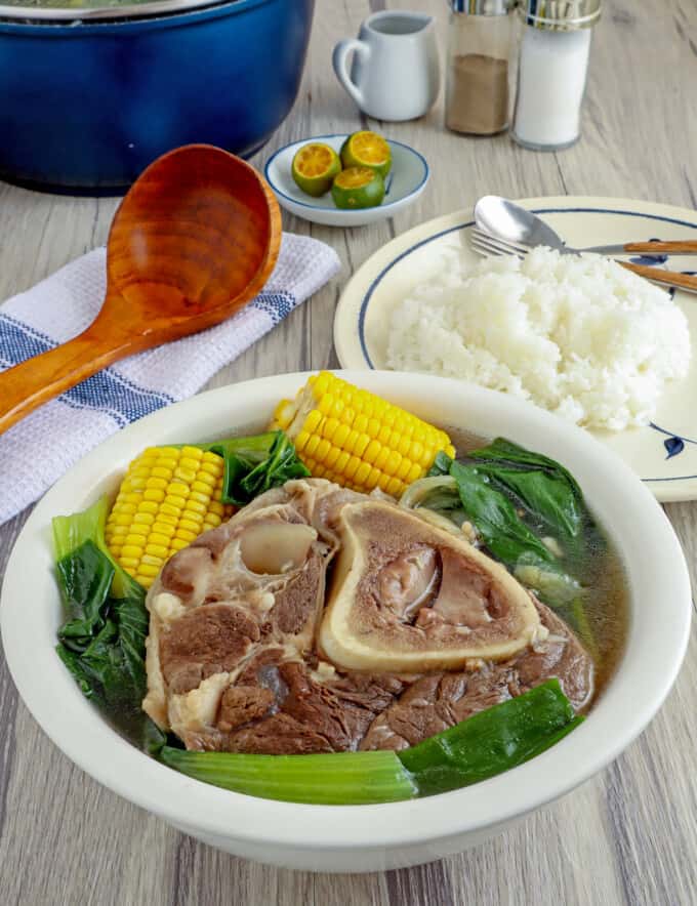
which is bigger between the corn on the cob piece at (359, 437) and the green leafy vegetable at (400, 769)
The green leafy vegetable

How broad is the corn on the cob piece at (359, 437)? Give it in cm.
Roughly 3.9 cm

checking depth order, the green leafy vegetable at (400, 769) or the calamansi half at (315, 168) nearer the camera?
The green leafy vegetable

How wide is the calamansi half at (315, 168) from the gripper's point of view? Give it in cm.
Roughly 2.9 cm

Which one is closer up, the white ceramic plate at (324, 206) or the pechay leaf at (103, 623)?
The pechay leaf

